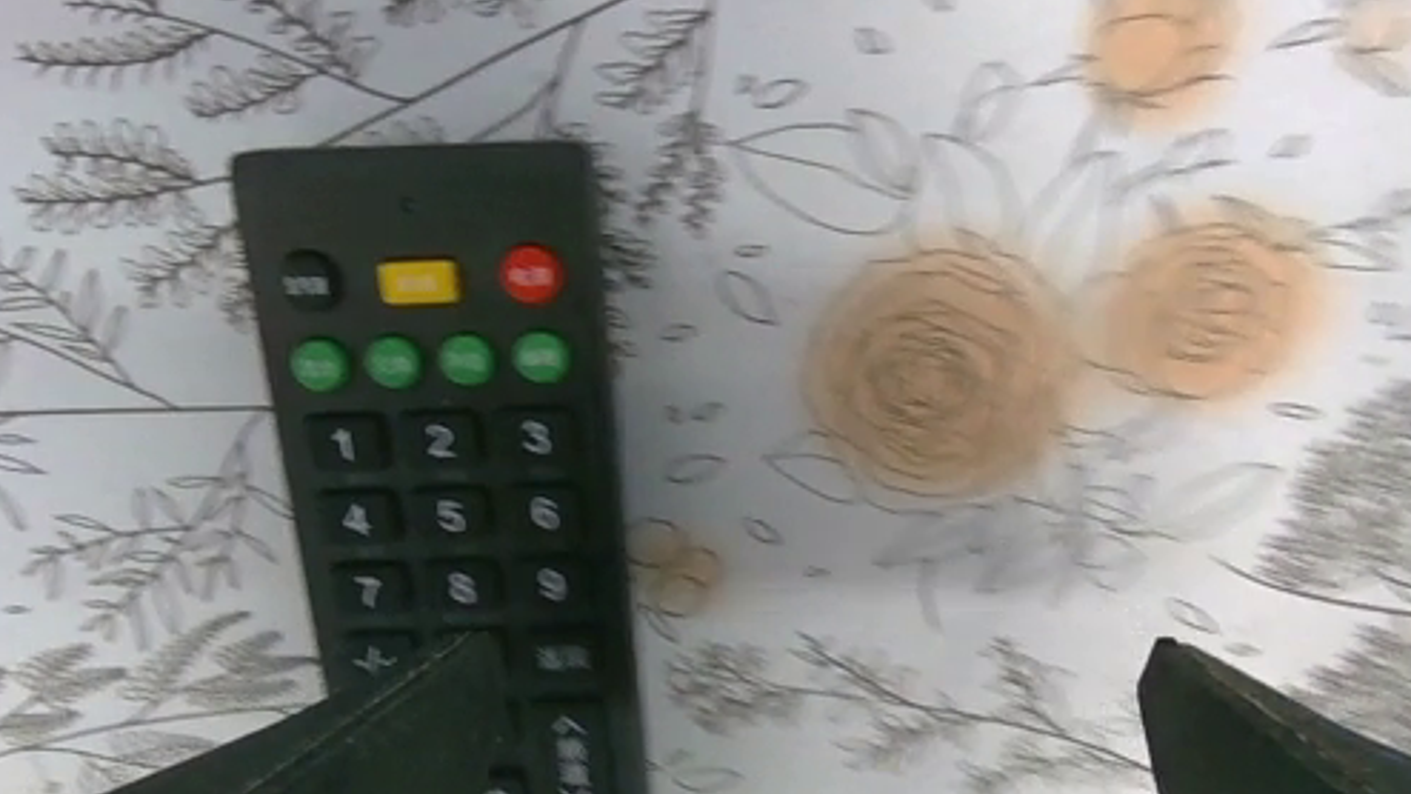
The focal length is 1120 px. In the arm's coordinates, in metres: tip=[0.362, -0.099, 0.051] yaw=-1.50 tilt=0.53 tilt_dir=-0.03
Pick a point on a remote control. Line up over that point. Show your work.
Remote control: pixel (438, 489)
Where the gripper would land: (812, 570)
Offset right in the image ≈ -0.053 m
Offset up in the image ≈ 0.020 m
Image right, in the arm's axes = (cos(yaw), sin(yaw)) = (cos(-1.50), sin(-1.50)) = (0.071, -0.997)
Image up, in the arm's axes = (-sin(yaw), cos(yaw)) = (0.997, 0.071)
Move = offset right · image right + offset up · image up = -0.053 · (0.071, -0.997) + 0.020 · (0.997, 0.071) = (0.016, 0.054) m
New position = tip + move = (0.362, -0.099) + (0.016, 0.054) = (0.378, -0.045) m
Length of the move = √(0.016² + 0.054²) = 0.056 m
Lined up before moving (within 0.02 m)? 0.056 ≥ 0.02, so no
